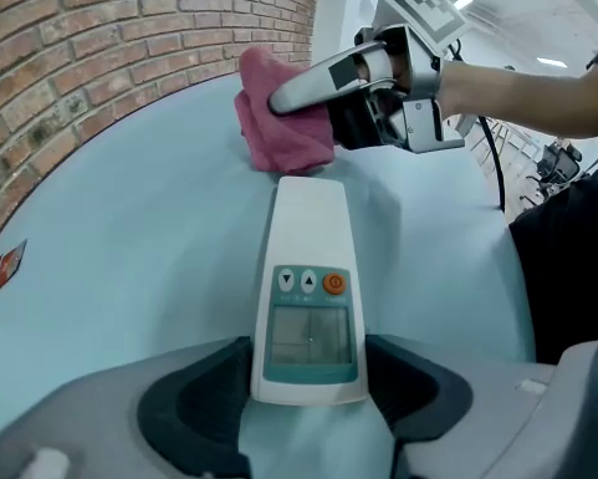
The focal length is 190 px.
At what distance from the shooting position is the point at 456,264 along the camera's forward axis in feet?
0.456

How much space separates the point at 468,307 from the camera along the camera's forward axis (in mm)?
115

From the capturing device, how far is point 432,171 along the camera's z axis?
0.227 m

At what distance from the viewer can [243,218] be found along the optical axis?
0.153 metres

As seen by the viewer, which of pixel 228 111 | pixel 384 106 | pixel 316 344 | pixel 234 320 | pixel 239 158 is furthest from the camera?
pixel 228 111

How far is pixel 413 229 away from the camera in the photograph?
0.520 feet

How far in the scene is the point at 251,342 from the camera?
0.103m

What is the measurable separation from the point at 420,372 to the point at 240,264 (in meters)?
0.119

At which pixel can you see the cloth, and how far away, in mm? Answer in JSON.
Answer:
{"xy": [280, 121], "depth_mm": 147}

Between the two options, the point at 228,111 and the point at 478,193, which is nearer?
the point at 478,193

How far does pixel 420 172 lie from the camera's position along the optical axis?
0.723 ft

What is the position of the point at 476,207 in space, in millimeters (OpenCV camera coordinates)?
(240, -46, 193)

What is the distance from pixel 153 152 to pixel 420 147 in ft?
1.049

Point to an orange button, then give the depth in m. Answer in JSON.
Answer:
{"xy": [335, 284], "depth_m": 0.104}

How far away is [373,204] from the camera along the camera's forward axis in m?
0.173

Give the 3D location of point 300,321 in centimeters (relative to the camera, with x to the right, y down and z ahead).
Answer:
(0.0, 4.2, 9.2)

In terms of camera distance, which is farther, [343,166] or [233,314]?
[343,166]

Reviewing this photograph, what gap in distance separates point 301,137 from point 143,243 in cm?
16.0

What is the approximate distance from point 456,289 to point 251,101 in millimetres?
241
